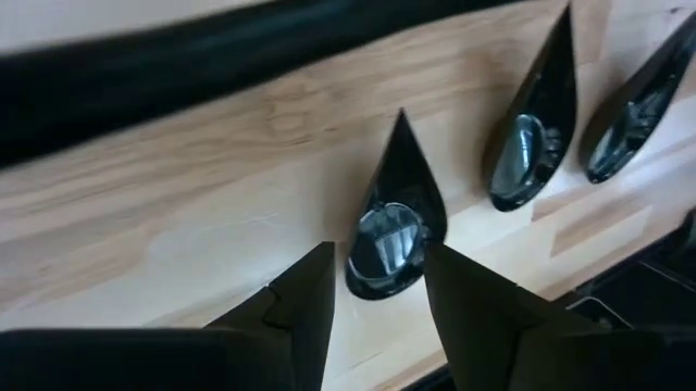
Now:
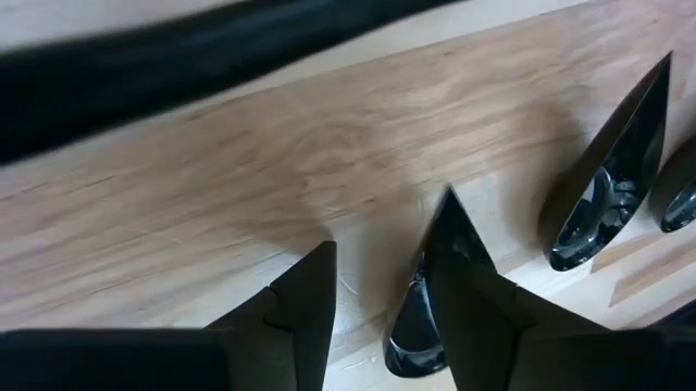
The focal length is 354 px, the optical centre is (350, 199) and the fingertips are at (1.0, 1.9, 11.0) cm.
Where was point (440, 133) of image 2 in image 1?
[392, 70]
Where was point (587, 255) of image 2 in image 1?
[525, 198]
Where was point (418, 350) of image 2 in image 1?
[375, 277]
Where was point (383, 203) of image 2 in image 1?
[343, 132]
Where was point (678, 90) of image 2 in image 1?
[592, 52]
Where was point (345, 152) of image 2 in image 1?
[308, 82]
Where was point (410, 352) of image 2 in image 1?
[368, 278]
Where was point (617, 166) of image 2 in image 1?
[541, 112]
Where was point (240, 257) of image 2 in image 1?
[214, 175]
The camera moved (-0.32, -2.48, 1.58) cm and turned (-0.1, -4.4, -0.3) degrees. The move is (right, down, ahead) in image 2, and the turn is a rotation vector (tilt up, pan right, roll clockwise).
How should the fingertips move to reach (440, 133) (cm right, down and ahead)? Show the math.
Match in image 1: (392, 70)
Lens distortion: small
Without the rotation = (392, 70) rotated by (0.1, 4.4, 0.3) degrees = (421, 68)
Disparity in y = 68 - 133 = -65 px
Pixels from centre = 68 - 199 = -131 px
Depth = (focal length * move down - pixels from centre * move ahead) / disparity = (354 * (-2.48) - (-131) * 1.58) / (-65) = (-877.92 - (-206.98)) / (-65) = -670.94 / (-65) = 10.3 cm
Right of the camera = (x - centre x) * depth / focal length = (440 - 350) * 10.3 / 354 = 2.6 cm
Down from the camera = (y - centre y) * depth / focal length = (133 - 199) * 10.3 / 354 = -1.9 cm
Offset = (right, down, depth) - fingertips = (2.6, -1.9, 10.3) - (1.0, 1.9, 11.0) = (1.6, -3.8, -0.7) cm
If I closed now, would that point be between the fingertips? no
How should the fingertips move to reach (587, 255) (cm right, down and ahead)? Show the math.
Match in image 1: (525, 198)
Lens distortion: small
Without the rotation = (525, 198) rotated by (0.1, 4.4, 0.3) degrees = (560, 198)
Disparity in y = 198 - 255 = -57 px
Pixels from centre = 198 - 199 = -1 px
Depth = (focal length * move down - pixels from centre * move ahead) / disparity = (354 * (-2.48) - (-1) * 1.58) / (-57) = (-877.92 - (-1.58)) / (-57) = -876.34 / (-57) = 15.4 cm
Right of the camera ~ 10.5 cm
Down from the camera ~ 2.5 cm
Offset = (right, down, depth) - fingertips = (10.5, 2.5, 15.4) - (1.0, 1.9, 11.0) = (9.5, 0.6, 4.4) cm
If I closed now, would that point be between the fingertips? no
